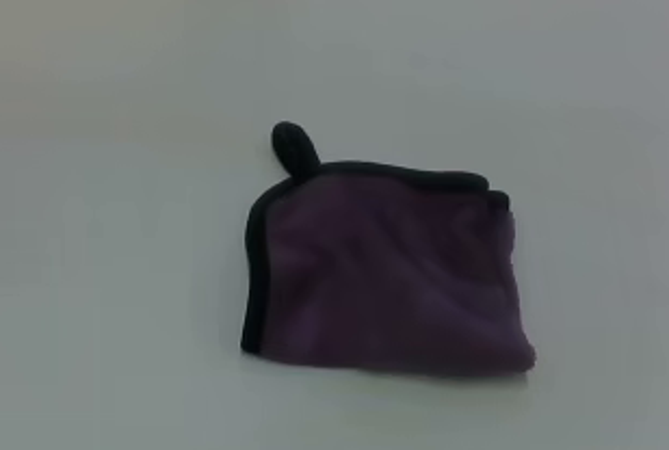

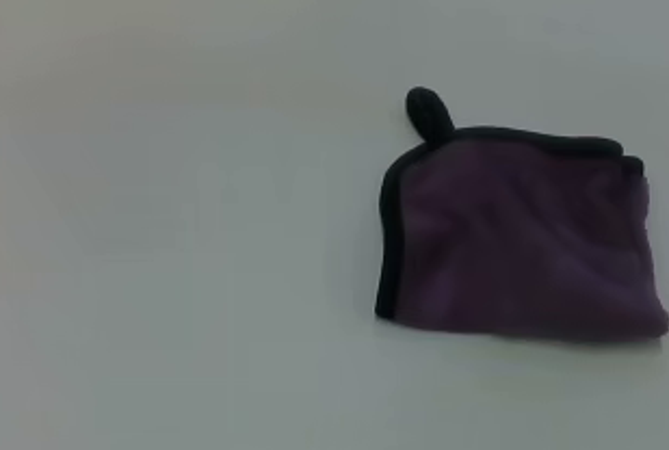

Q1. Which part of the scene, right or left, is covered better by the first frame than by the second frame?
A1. right

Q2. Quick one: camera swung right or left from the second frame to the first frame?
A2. right

